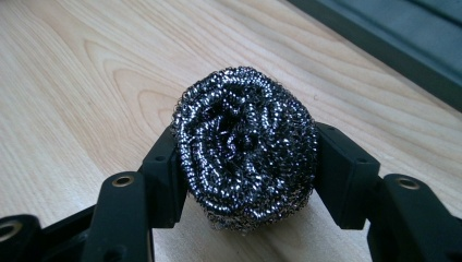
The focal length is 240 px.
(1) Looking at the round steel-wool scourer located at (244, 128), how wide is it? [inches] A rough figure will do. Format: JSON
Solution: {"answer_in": 2}
